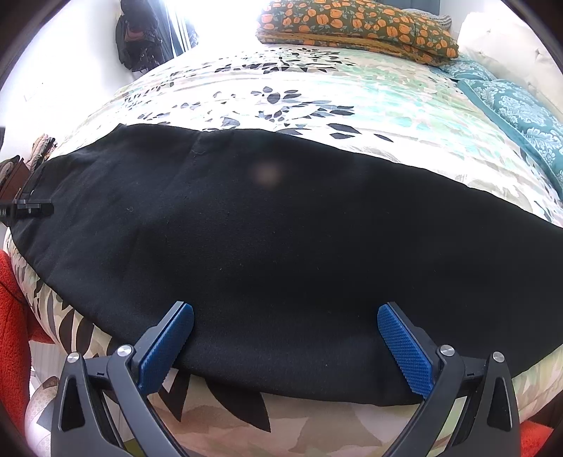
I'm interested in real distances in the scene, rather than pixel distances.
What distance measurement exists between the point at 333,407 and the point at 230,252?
0.098m

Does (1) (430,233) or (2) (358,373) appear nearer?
(2) (358,373)

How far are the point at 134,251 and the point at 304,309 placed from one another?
0.113 meters

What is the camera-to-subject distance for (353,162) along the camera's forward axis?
14.6cm

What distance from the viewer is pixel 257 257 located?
115 mm

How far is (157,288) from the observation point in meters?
0.108

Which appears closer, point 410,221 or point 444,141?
point 410,221

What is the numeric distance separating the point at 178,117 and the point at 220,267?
277 mm

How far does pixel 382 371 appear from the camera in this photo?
0.084 meters

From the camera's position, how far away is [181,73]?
0.467 m

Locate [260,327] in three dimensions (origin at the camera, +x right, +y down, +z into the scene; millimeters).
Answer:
(-12, 42, 99)

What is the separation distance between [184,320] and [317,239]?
8.3cm

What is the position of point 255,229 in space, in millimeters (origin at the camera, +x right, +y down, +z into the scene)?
(-17, -7, 123)

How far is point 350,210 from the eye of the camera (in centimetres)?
12.9

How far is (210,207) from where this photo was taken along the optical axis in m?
0.130

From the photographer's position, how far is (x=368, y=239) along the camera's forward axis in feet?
0.391

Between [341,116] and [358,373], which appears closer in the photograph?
[358,373]
